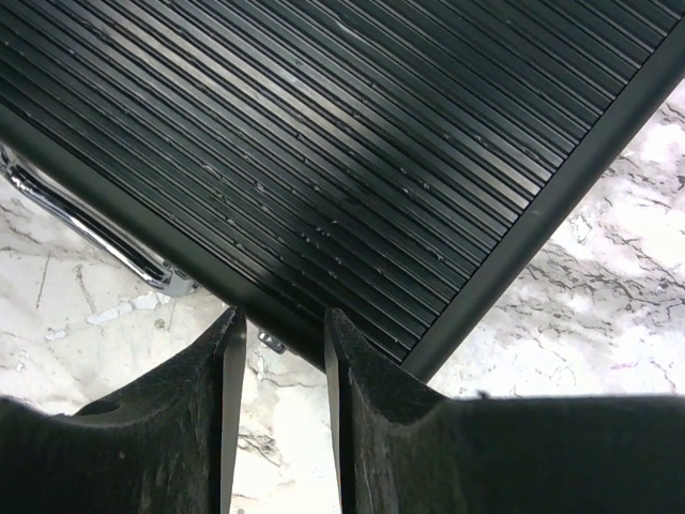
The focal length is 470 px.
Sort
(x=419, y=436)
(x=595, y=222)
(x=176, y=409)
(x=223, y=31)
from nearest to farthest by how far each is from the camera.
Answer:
(x=419, y=436) → (x=176, y=409) → (x=223, y=31) → (x=595, y=222)

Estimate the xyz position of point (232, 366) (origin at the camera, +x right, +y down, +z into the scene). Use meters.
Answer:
(-0.027, 0.027, 0.112)

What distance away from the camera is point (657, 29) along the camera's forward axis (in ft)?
0.490

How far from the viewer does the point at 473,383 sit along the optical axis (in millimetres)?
222

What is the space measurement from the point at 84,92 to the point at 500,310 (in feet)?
0.615

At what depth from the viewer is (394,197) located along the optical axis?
15.1 centimetres

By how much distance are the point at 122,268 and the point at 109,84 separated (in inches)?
4.00

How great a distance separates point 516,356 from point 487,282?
82mm

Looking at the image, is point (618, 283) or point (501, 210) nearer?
point (501, 210)

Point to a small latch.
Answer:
[272,343]

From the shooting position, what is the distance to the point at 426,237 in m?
0.152

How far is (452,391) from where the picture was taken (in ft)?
0.733

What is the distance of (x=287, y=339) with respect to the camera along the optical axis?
156 mm

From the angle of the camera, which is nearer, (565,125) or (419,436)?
(419,436)

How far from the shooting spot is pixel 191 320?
0.729 ft

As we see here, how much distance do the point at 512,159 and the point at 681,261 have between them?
11.2cm

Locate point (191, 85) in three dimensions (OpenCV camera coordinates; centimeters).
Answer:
(-4.9, -5.6, 14.7)

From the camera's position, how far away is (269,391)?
22.7 centimetres
